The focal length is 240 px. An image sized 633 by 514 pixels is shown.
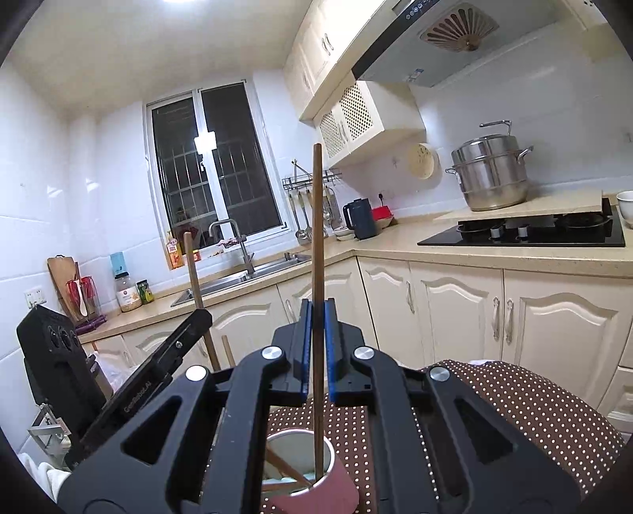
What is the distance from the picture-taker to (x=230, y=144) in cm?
164.1

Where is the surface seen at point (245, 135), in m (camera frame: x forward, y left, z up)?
(1.674, 0.548, 0.834)

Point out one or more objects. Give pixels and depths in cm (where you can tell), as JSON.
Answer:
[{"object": "dark kettle", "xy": [358, 217], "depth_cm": 139.6}, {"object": "black hob", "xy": [526, 233], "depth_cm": 47.2}, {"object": "darker chopstick", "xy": [316, 221]}, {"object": "brown white-dotted cloth", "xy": [534, 403]}, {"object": "steel steamer pot", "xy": [490, 178], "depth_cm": 63.1}, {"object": "sink", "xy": [245, 276]}]

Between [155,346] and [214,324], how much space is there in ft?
1.109

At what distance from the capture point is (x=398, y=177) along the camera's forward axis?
1555 mm

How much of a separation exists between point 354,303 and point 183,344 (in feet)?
3.782

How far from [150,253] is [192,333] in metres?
1.583

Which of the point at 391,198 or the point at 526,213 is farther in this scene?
the point at 391,198

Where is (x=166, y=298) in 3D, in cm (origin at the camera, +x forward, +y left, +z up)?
(129.2, 95.0, -34.0)

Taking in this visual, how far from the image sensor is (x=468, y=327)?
2.080 ft

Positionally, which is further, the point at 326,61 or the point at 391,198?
the point at 391,198

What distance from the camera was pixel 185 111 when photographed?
1.516m

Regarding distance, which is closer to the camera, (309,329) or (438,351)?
(309,329)

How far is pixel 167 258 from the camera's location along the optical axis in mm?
1426

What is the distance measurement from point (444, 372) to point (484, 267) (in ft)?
2.060

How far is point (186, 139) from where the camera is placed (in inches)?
60.33

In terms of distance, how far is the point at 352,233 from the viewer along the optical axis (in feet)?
5.151

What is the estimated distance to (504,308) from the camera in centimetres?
49.4
